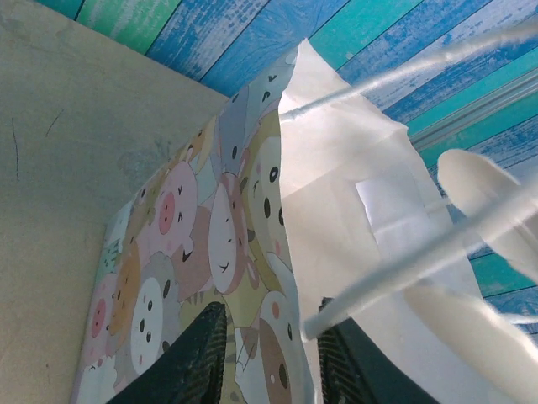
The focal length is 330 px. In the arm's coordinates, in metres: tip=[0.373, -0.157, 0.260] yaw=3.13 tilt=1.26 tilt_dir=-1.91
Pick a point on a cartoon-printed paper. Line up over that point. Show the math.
Cartoon-printed paper: pixel (198, 239)
Where the gripper would land: (34, 397)
Offset right in the picture: about 0.006 m
Offset up in the picture: about 0.054 m
Picture right, in the arm's axes = (cos(yaw), sin(yaw)) = (cos(3.13), sin(3.13)) = (-1.000, 0.012)
Picture up, in the arm's axes = (-sin(yaw), cos(yaw)) = (-0.012, -1.000)
Move = offset right * picture right + offset up * picture up = 0.006 * (-1.000, 0.012) + 0.054 * (-0.012, -1.000) = (-0.007, -0.054) m
New position = tip + move = (0.373, -0.157) + (-0.007, -0.054) = (0.366, -0.211) m
Distance to move = sqrt((-0.007)^2 + (-0.054)^2) = 0.054 m
Lined up to begin with (within 0.02 m)? 0.054 >= 0.02, so no
